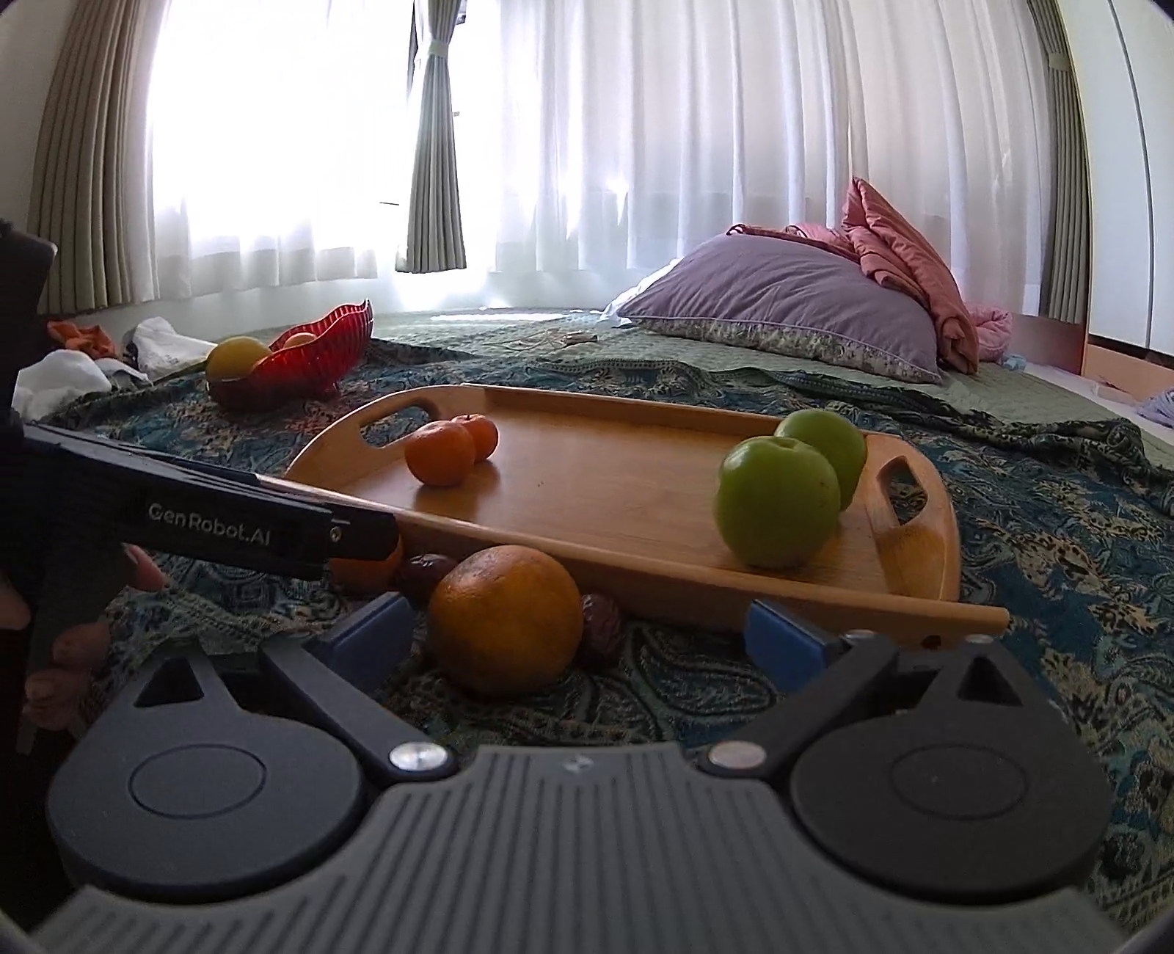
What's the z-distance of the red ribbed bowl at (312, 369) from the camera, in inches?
19.7 in

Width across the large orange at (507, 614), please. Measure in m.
0.048 m

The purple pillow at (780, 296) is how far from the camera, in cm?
96.1 cm

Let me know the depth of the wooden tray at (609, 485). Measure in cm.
31.6 cm

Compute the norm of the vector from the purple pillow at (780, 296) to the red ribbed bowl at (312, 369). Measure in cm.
82.9 cm

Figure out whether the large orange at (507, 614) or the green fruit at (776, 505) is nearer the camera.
The large orange

